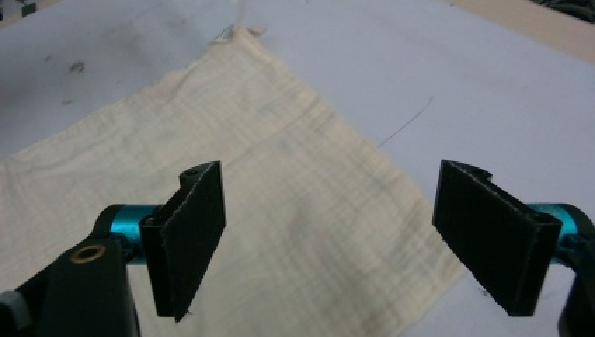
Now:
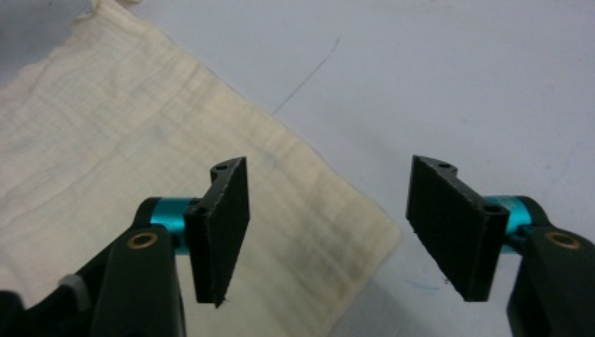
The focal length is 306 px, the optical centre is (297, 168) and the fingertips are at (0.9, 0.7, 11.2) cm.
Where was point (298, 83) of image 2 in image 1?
[400, 126]
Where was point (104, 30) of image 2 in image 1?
[235, 53]
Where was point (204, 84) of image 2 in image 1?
[323, 115]
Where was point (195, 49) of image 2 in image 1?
[312, 84]
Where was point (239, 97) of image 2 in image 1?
[353, 130]
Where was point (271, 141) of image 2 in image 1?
[379, 168]
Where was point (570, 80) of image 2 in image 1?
out of view
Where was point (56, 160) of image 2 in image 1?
[197, 152]
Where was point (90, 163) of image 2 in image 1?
[226, 160]
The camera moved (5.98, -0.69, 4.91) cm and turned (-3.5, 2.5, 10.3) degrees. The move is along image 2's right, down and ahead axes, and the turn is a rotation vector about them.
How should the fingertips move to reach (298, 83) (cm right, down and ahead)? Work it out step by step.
Match in image 1: (400, 126)
Lens distortion: small
With the camera's turn undone = (400, 126) rotated by (3.5, -2.5, -10.3) degrees = (376, 91)
Disparity in x = 376 − 298 = 78 px
Pixels from centre = 376 − 297 = 79 px
Depth = (focal length × move right − pixels from centre × move ahead) ÷ disparity = (306 × 5.98 − 79 × 4.91) ÷ 78 = (1829.88 − 387.89) ÷ 78 = 1441.99 ÷ 78 = 18.5 cm
Right of the camera = (x − centre x) × depth ÷ focal length = (298 − 297) × 18.5 ÷ 306 = 0.1 cm
Down from the camera = (y − centre y) × depth ÷ focal length = (83 − 168) × 18.5 ÷ 306 = -5.1 cm
Offset = (right, down, depth) − fingertips = (0.1, -5.1, 18.5) − (0.9, 0.7, 11.2) = (-0.8, -5.8, 7.3) cm
Is that point where the fingertips would close? no
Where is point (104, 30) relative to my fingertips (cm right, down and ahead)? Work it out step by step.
Match in image 1: (235, 53)
Lens distortion: small
With the camera's turn undone = (235, 53) rotated by (3.5, -2.5, -10.3) degrees = (197, 45)
Disparity in x = 197 − 104 = 93 px
Pixels from centre = 197 − 297 = -100 px
Depth = (focal length × move right − pixels from centre × move ahead) ÷ disparity = (306 × 5.98 − (-100) × 4.91) ÷ 93 = (1829.88 − (-491)) ÷ 93 = 2320.88 ÷ 93 = 25.0 cm
Right of the camera = (x − centre x) × depth ÷ focal length = (104 − 297) × 25.0 ÷ 306 = -15.8 cm
Down from the camera = (y − centre y) × depth ÷ focal length = (30 − 168) × 25.0 ÷ 306 = -11.3 cm
Offset = (right, down, depth) − fingertips = (-15.8, -11.3, 25.0) − (0.9, 0.7, 11.2) = (-16.7, -12.0, 13.8) cm
Is that point where the fingertips would close? no
